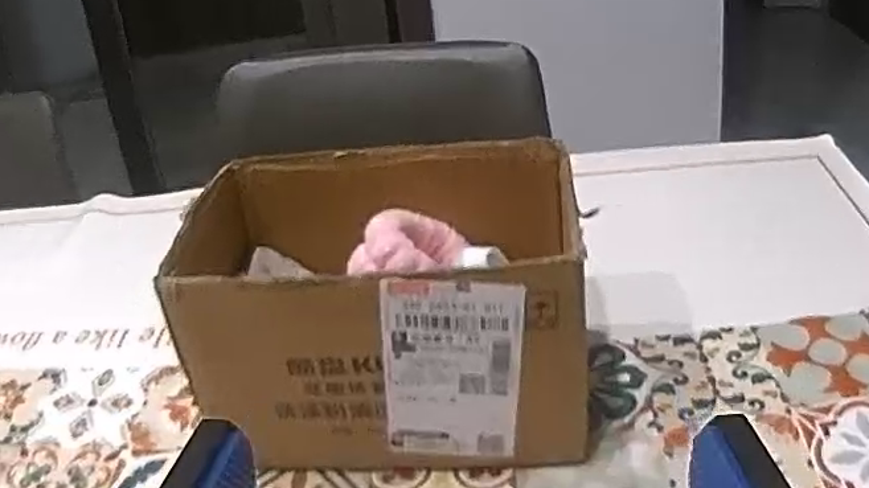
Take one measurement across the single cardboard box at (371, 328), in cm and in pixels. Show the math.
True size ≈ 20.5 cm
Edges: (363, 151), (379, 467)
Apparent size = √((379 − 363)² + (467 − 151)²) = 316 px
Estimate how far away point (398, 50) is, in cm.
87.0
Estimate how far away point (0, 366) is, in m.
0.61
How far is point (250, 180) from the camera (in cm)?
54.8
